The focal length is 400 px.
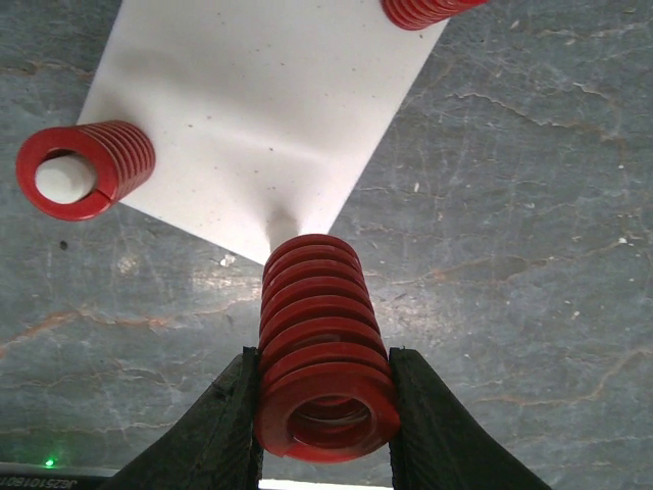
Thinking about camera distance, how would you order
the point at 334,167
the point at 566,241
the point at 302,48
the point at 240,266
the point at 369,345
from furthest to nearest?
1. the point at 566,241
2. the point at 240,266
3. the point at 334,167
4. the point at 302,48
5. the point at 369,345

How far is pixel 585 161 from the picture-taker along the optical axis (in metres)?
0.226

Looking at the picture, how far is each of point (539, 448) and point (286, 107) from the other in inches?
12.28

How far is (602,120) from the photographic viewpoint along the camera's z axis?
0.219m

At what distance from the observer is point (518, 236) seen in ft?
0.778

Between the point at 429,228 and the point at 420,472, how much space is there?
0.536ft

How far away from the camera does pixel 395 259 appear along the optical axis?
230 mm

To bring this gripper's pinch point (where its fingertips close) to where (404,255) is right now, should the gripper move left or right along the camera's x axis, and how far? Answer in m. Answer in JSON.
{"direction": "right", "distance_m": 0.041}

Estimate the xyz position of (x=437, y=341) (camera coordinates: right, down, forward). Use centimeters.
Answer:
(6.7, 5.9, 25.5)

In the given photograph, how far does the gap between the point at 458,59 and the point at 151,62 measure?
0.470 ft

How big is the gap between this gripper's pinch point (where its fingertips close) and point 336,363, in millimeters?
17

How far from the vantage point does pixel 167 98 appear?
170 millimetres

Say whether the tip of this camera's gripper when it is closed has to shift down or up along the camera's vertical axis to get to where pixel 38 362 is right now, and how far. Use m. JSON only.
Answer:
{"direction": "down", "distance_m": 0.029}

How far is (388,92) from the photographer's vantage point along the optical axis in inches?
7.24

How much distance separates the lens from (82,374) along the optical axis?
8.86 inches

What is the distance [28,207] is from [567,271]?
0.999 feet

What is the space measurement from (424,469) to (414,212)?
163 mm

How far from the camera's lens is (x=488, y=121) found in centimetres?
21.1

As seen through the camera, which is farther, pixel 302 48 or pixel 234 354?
pixel 234 354

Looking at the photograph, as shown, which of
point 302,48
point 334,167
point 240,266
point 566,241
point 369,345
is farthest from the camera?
point 566,241

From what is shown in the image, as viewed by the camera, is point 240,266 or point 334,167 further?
point 240,266

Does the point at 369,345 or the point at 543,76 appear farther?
the point at 543,76

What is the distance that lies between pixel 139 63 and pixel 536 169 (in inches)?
8.16

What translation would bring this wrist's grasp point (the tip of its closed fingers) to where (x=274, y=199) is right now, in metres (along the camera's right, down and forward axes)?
(-0.029, -0.058, 0.098)

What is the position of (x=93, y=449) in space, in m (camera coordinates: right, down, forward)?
(-0.146, 0.122, 0.239)

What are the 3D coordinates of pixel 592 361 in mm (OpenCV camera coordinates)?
(186, 80, 282)

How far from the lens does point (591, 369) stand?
11.18 inches
